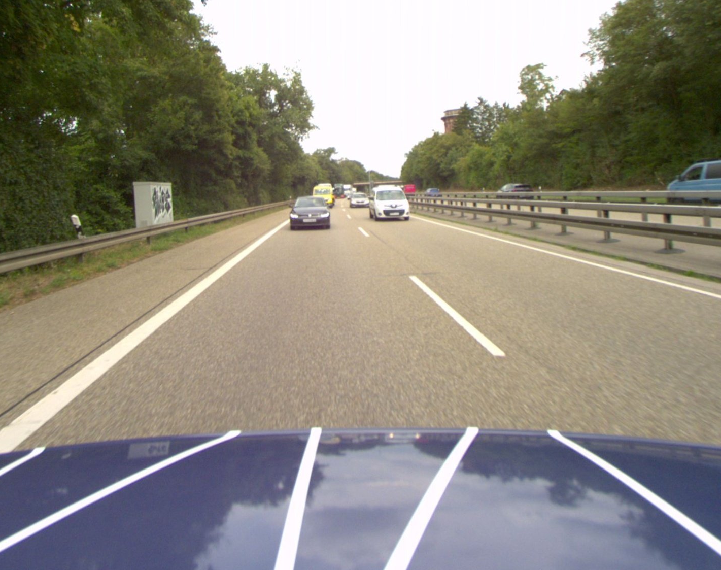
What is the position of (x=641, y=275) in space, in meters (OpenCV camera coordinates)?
(5.10, -0.25, 9.14)

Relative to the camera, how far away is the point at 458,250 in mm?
12667

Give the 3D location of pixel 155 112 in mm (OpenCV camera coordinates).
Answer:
(-11323, -9329, 23251)

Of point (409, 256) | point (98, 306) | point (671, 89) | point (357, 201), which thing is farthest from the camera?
point (357, 201)

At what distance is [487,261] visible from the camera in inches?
425

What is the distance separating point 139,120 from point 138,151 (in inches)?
143

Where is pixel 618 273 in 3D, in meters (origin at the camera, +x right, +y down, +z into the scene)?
(4.78, -0.29, 9.29)

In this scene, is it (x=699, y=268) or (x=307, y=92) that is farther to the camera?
(x=307, y=92)

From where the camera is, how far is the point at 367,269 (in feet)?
33.0

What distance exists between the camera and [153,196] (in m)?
15.4

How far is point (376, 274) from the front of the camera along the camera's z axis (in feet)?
30.8

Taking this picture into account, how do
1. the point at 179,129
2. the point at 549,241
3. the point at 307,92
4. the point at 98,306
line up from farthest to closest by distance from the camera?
the point at 307,92 > the point at 179,129 > the point at 549,241 > the point at 98,306

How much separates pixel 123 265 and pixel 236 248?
12.7 ft

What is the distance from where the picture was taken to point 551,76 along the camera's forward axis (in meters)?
64.1

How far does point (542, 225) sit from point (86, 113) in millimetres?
13647

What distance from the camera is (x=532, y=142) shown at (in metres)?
49.7

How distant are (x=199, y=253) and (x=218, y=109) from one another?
13.5m

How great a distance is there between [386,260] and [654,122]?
3436 centimetres

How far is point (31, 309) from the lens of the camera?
23.1ft

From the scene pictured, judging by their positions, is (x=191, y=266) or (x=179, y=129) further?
(x=179, y=129)

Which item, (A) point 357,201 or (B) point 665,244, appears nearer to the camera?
(B) point 665,244

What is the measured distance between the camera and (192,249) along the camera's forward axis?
14.1 meters

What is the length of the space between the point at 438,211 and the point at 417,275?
2079cm
